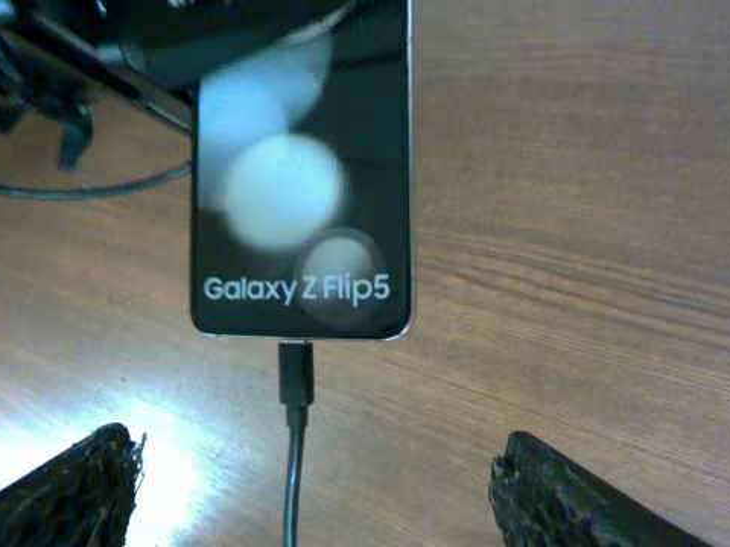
**Report the depth value at pixel (22, 55).
(A) 28.9 cm (B) 14.3 cm**
(B) 14.3 cm

**What distance is pixel (508, 309) from the camera at?
(A) 22.8 cm (B) 34.3 cm**
(B) 34.3 cm

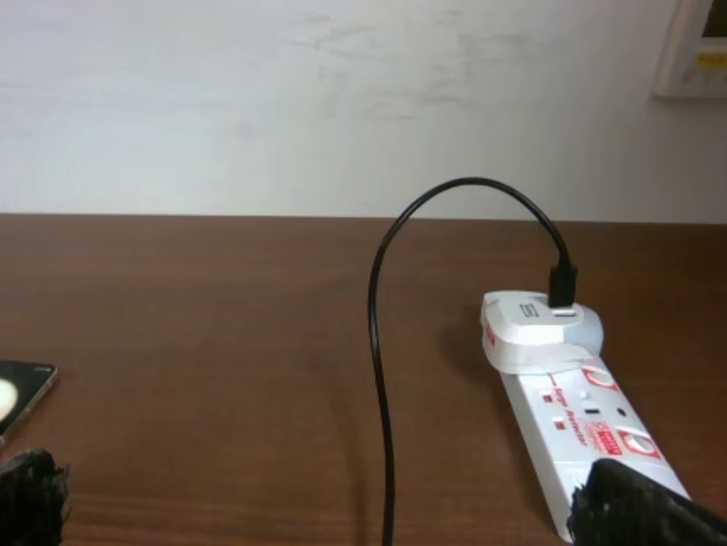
**Report the depth value at pixel (426, 314).
(A) 24.7 cm (B) 156.8 cm (C) 45.8 cm (D) 84.7 cm**
(C) 45.8 cm

**What distance is pixel (103, 410) from the camera at?
(A) 33.9 cm (B) 22.1 cm**
(A) 33.9 cm

